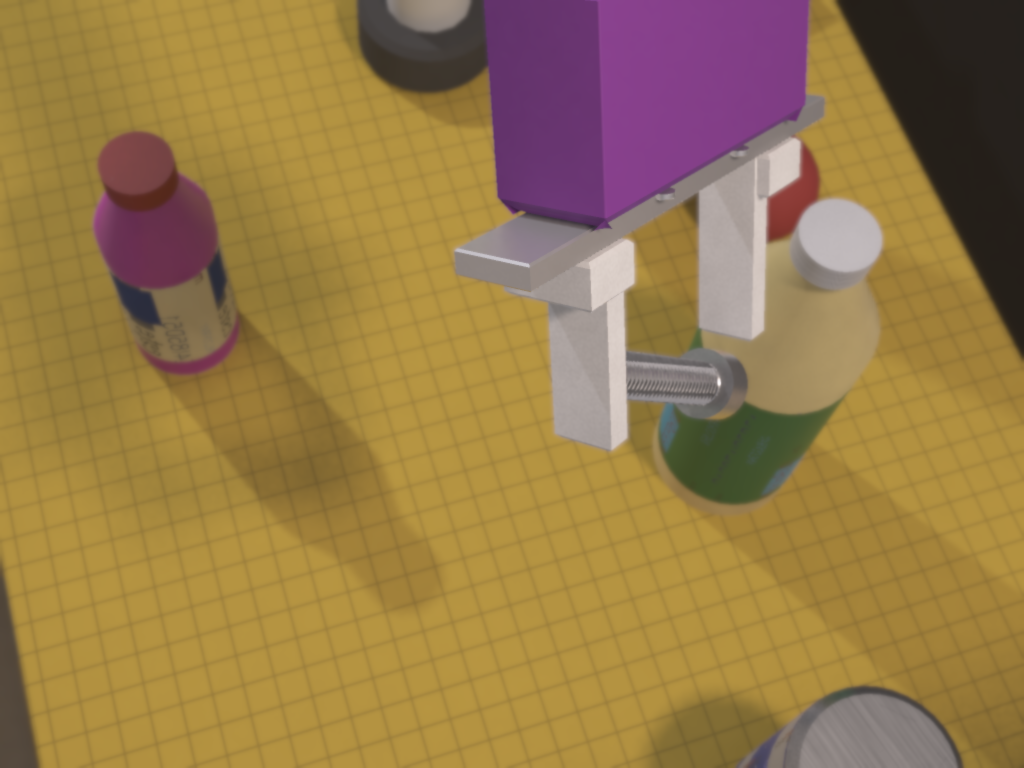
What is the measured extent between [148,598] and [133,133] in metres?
0.208

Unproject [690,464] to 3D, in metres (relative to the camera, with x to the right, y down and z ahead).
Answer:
(0.081, 0.036, 0.626)

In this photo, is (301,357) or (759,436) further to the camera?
(301,357)

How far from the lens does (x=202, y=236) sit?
22.94 inches

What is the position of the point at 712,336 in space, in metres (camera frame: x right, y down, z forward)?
(0.079, -0.019, 0.545)

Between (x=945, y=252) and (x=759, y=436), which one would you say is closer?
(x=759, y=436)

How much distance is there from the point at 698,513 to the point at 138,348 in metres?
0.282

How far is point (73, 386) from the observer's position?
662mm

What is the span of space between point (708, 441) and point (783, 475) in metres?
0.050

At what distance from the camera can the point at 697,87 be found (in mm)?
297

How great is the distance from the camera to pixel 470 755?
1.978 feet

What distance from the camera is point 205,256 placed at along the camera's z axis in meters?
0.591

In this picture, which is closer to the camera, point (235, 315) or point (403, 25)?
point (235, 315)

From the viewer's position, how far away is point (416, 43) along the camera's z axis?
71.9cm

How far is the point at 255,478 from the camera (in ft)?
2.131

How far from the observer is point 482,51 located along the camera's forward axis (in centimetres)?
73.4

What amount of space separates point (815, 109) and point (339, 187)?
40.0cm
